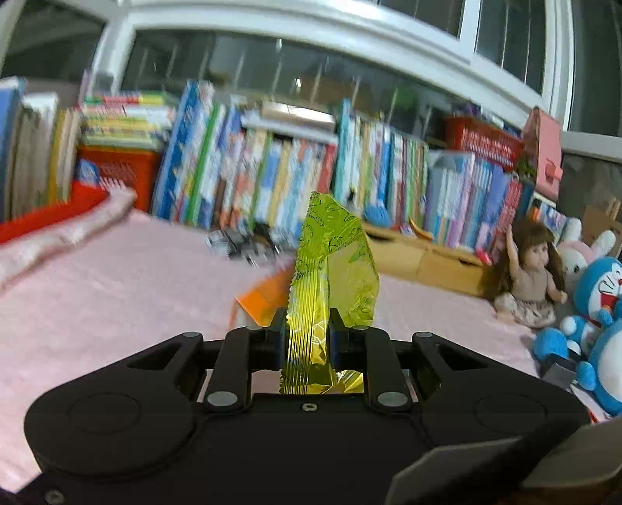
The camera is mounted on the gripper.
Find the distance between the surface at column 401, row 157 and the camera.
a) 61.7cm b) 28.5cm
a)
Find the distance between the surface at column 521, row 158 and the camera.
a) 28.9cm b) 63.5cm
b)
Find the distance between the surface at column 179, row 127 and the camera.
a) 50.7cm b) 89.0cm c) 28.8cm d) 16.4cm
a)
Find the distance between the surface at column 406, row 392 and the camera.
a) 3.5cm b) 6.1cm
b)
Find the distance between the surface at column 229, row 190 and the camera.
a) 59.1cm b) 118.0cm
a)
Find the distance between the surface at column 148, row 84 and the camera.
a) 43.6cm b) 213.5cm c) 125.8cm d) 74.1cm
d)
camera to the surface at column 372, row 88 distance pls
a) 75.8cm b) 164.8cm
a)
